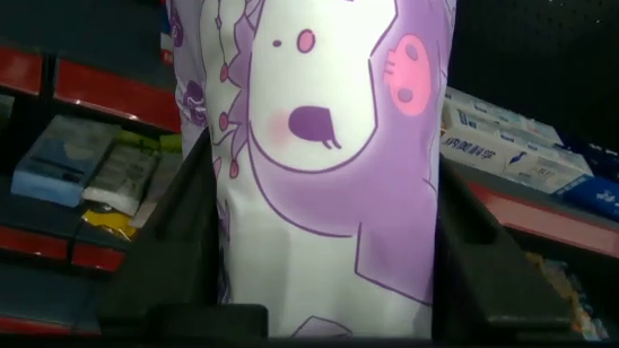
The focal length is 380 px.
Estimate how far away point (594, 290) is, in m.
1.015
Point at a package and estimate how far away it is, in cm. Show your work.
Pixel: (57, 167)
Edge pixels: (35, 143), (93, 175)
Apparent size = sqrt((93 - 35)^2 + (175 - 143)^2) = 66 px
True size: about 12.6 cm
Distance = focal length * true size / apparent size = 380 * 12.6 / 66 = 72.5 cm
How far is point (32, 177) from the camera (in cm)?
69.0
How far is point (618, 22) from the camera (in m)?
0.695
